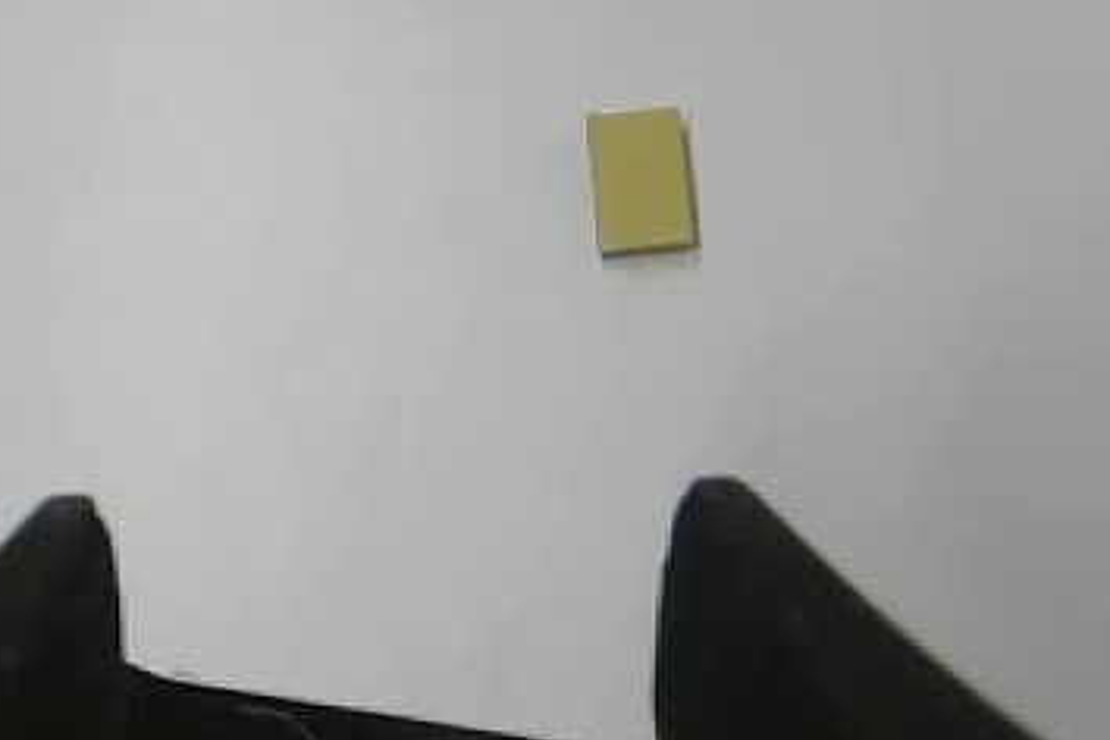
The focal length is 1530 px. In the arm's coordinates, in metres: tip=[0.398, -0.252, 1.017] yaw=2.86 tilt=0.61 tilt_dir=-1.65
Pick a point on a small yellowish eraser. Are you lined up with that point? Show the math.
Small yellowish eraser: at (641, 174)
Going straight down, the gripper lands at: (515, 566)
Error right in the image: about 0.030 m
Error up in the image: about 0.086 m
Image right, in the arm's axes = (cos(yaw), sin(yaw)) = (cos(2.86), sin(2.86)) = (-0.961, 0.278)
Image up, in the arm's axes = (-sin(yaw), cos(yaw)) = (-0.278, -0.961)
Move = error right * image right + error up * image up = 0.030 * (-0.961, 0.278) + 0.086 * (-0.278, -0.961) = (-0.053, -0.074) m
Target = tip + move = (0.398, -0.252) + (-0.053, -0.074) = (0.345, -0.326) m
Length of the move = sqrt((-0.053)^2 + (-0.074)^2) = 0.091 m
Lined up (within 0.02 m)? 0.091 >= 0.02, so no
